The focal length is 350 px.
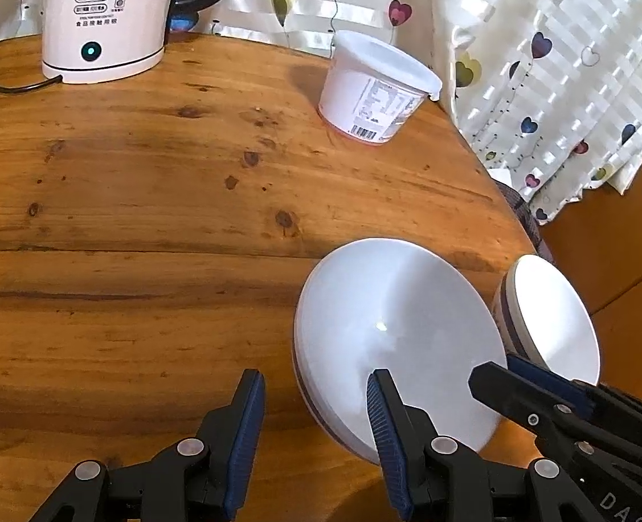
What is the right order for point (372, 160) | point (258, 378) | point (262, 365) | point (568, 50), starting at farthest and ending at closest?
point (568, 50)
point (372, 160)
point (262, 365)
point (258, 378)

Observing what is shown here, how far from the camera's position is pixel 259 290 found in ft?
0.66

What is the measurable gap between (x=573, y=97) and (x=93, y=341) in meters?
0.95

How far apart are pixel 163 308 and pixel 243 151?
0.495 feet

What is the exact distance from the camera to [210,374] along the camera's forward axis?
6.37 inches

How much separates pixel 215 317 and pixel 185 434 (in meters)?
0.07

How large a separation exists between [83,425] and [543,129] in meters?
0.99

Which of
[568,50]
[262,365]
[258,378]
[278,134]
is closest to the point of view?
[258,378]

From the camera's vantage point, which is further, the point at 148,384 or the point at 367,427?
the point at 148,384

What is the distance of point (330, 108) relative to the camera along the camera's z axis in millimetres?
331

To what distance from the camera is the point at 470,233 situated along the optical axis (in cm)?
32.8

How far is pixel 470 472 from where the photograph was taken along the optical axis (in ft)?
0.21

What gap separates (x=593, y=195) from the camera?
0.76 meters

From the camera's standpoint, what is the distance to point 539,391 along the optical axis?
11.9 centimetres

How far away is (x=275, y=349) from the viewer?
18.4 cm

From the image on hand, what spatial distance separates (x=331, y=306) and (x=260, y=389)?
0.169 ft

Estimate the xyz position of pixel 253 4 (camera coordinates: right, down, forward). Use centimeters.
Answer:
(-8.9, -35.9, 38.5)

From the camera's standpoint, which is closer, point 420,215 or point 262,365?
point 262,365

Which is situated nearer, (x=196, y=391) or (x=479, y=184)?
(x=196, y=391)

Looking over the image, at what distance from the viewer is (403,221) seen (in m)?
0.29

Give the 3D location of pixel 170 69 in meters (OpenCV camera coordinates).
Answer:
(-0.159, -0.210, 0.312)

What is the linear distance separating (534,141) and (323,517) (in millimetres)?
933

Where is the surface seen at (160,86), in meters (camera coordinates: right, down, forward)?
(-0.154, -0.174, 0.287)
